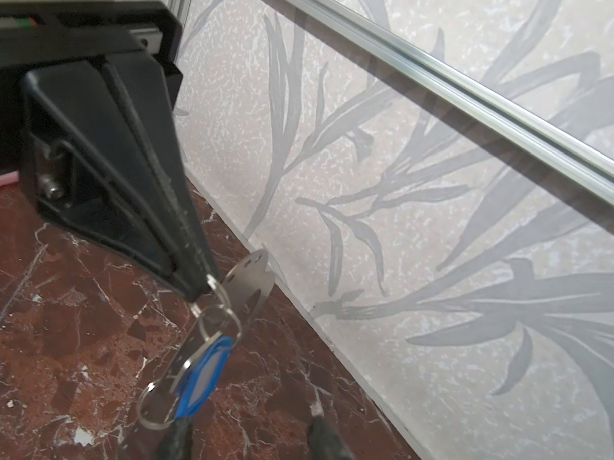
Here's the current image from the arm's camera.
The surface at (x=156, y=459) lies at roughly 6.9 cm from the camera.
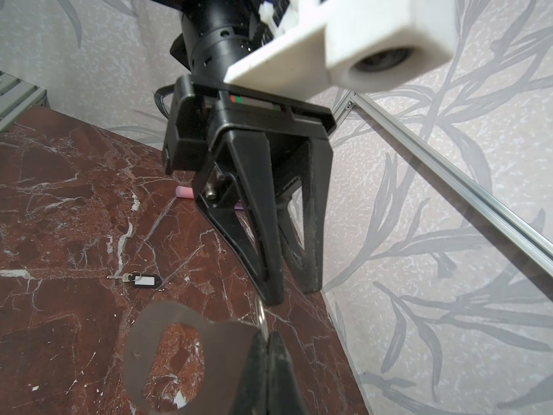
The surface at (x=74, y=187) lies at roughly 41.5 cm from the camera.
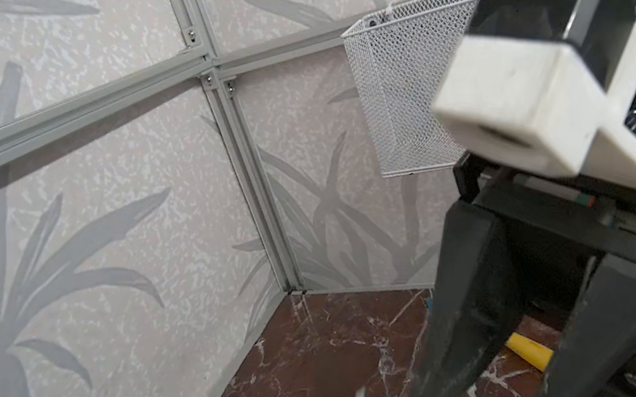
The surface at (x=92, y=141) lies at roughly 59.4 cm from the camera.
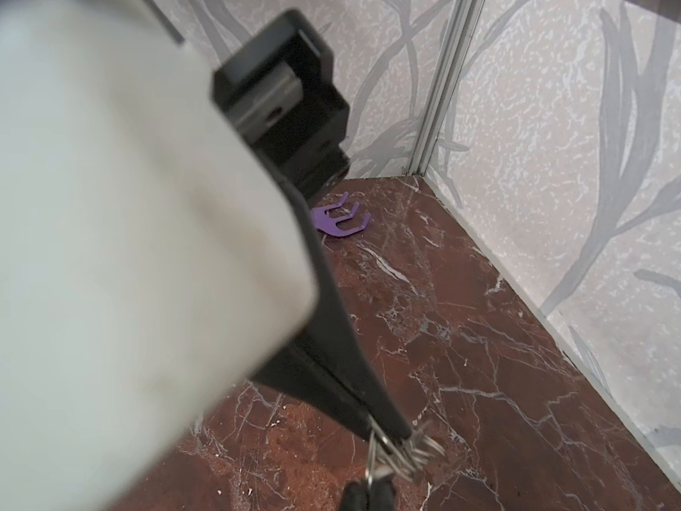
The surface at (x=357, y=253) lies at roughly 58.9 cm from the camera.
